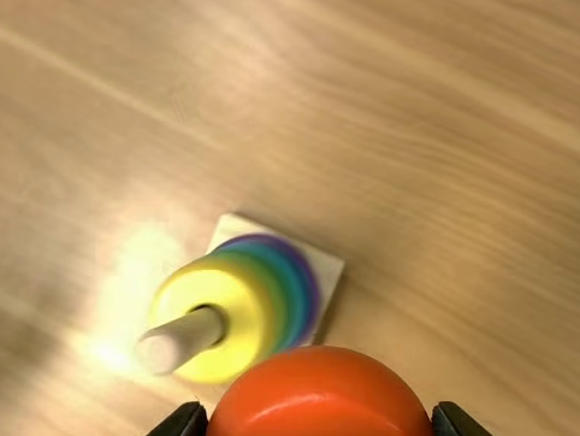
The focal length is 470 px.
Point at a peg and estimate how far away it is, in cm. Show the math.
Pixel: (183, 340)
Endpoints: (171, 320), (194, 357)
Size in the image = sqrt((194 - 171)^2 + (357 - 320)^2) = 44 px
Actual size ≈ 1.3 cm
Distance from the camera = focal length * actual size / size in the image = 470 * 1.3 / 44 = 13.9 cm
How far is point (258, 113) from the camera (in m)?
0.314
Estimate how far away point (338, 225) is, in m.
0.314
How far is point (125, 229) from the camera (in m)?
0.318
